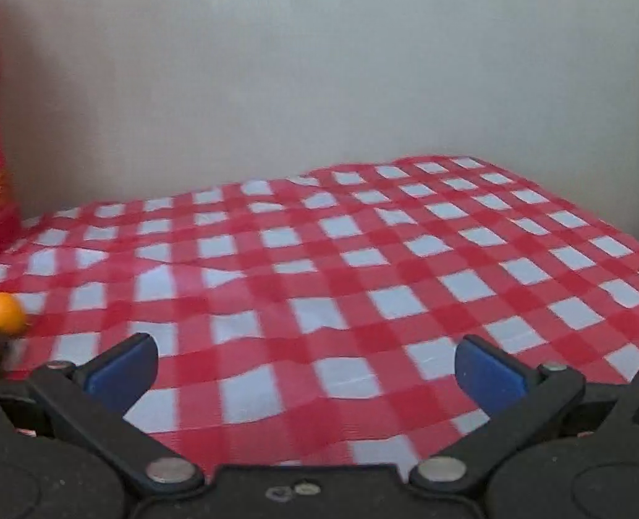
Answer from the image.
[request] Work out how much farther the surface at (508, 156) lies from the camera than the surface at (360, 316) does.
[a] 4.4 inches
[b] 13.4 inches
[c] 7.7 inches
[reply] [b]
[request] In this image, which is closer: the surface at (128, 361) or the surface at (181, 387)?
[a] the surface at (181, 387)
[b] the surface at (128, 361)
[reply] [b]
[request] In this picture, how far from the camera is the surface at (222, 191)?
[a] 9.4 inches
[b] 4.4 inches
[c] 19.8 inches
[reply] [c]
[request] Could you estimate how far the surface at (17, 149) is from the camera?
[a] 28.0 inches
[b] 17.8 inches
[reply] [b]
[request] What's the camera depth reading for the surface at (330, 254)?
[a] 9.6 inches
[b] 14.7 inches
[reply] [b]
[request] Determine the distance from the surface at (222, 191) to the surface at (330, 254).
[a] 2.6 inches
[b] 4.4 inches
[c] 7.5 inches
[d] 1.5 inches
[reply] [c]
